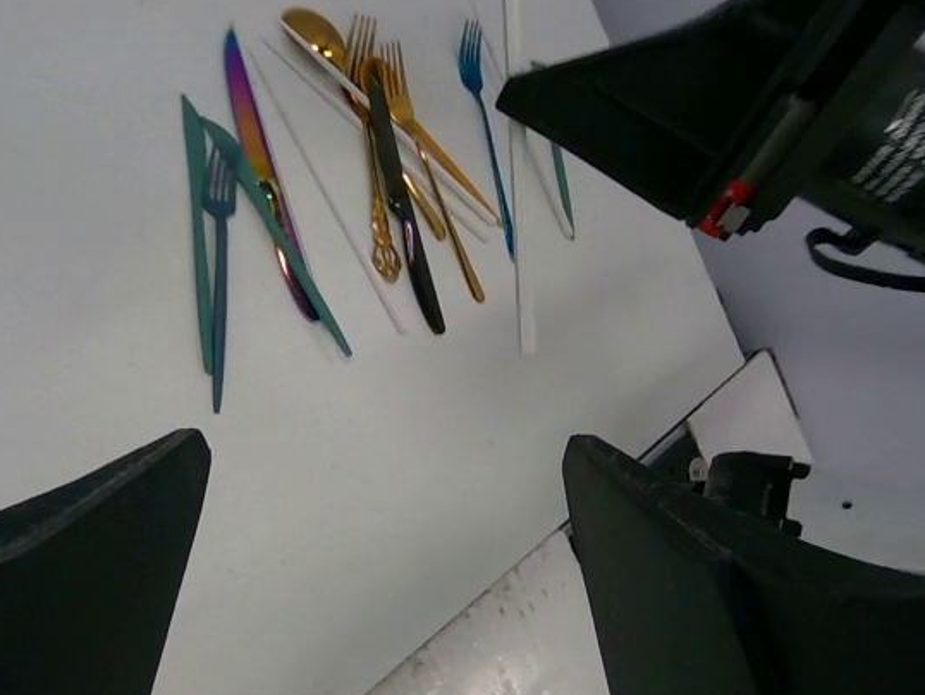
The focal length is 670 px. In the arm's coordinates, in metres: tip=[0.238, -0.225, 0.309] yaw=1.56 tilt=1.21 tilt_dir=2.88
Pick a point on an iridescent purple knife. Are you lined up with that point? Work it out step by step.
Iridescent purple knife: at (250, 128)
Spot straight below the gripper: (123, 503)
Offset right in the image ≈ 0.052 m
Offset up in the image ≈ 0.258 m
Image right, in the arm's axes = (cos(yaw), sin(yaw)) = (cos(1.56), sin(1.56)) = (0.011, 1.000)
Image up, in the arm's axes = (-sin(yaw), cos(yaw)) = (-1.000, 0.011)
Move = offset right * image right + offset up * image up = 0.052 * (0.011, 1.000) + 0.258 * (-1.000, 0.011) = (-0.257, 0.055) m
Goal = tip + move = (0.238, -0.225) + (-0.257, 0.055) = (-0.019, -0.170) m
Length of the move = sqrt((-0.257)^2 + 0.055^2) = 0.263 m
Lined up (within 0.02 m)? 0.263 >= 0.02, so no
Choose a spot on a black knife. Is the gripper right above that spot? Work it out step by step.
Black knife: at (399, 203)
Spot straight below the gripper: (123, 503)
Offset right in the image ≈ 0.172 m
Offset up in the image ≈ 0.234 m
Image right, in the arm's axes = (cos(yaw), sin(yaw)) = (cos(1.56), sin(1.56)) = (0.011, 1.000)
Image up, in the arm's axes = (-sin(yaw), cos(yaw)) = (-1.000, 0.011)
Move = offset right * image right + offset up * image up = 0.172 * (0.011, 1.000) + 0.234 * (-1.000, 0.011) = (-0.232, 0.175) m
Goal = tip + move = (0.238, -0.225) + (-0.232, 0.175) = (0.006, -0.050) m
Length of the move = sqrt((-0.232)^2 + 0.175^2) = 0.291 m
Lined up (within 0.02 m)? 0.291 >= 0.02, so no
